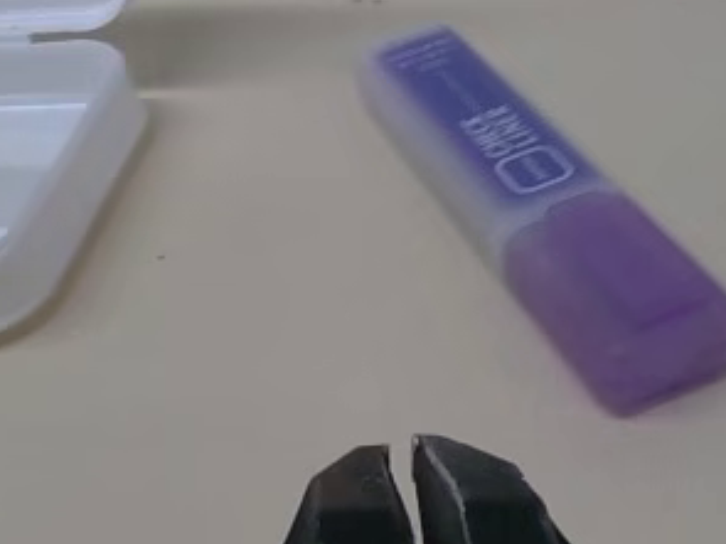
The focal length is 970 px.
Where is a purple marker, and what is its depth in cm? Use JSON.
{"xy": [550, 210], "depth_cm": 17.3}
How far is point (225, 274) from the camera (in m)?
0.201
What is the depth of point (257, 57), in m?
0.261
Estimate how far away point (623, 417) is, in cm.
16.0
